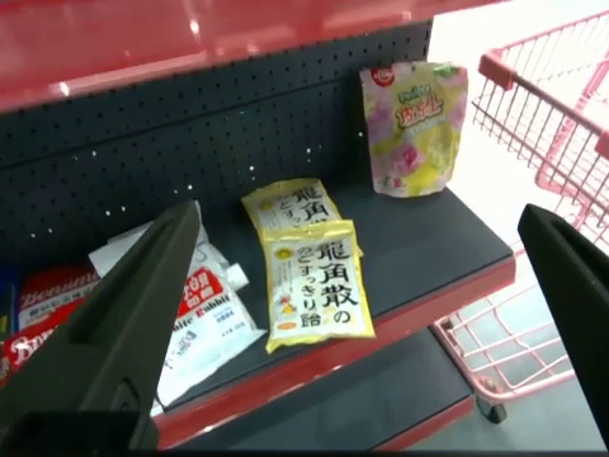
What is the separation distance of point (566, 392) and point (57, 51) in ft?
3.719

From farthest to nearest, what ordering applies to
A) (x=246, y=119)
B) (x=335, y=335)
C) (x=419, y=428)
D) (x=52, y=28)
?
(x=419, y=428) > (x=246, y=119) > (x=335, y=335) > (x=52, y=28)

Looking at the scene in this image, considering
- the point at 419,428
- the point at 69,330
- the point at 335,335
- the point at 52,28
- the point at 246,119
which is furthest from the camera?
the point at 419,428

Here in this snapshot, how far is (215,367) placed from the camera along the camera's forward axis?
0.487 metres

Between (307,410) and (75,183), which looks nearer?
(75,183)

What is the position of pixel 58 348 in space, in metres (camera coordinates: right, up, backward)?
(-0.045, -0.022, -0.078)

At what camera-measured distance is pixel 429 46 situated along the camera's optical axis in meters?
0.651

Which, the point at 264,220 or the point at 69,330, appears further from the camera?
the point at 264,220

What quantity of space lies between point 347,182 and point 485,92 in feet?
0.869

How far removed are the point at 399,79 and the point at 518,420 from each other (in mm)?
790

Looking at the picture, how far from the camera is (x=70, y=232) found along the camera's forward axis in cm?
59.8

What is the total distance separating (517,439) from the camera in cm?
86.9

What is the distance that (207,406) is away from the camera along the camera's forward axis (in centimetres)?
47.3

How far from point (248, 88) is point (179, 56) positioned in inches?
14.65

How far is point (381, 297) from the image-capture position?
1.791 feet

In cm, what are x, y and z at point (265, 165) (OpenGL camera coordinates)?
(-6.0, 9.8, -66.2)

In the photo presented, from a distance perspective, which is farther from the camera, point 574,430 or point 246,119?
point 574,430

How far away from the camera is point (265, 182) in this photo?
26.84 inches

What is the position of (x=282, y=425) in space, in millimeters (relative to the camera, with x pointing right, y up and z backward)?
(-42, -385, -806)

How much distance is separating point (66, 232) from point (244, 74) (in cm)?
32.8

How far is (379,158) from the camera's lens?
648mm

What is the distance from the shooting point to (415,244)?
0.606 meters

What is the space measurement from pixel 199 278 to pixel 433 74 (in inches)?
17.25
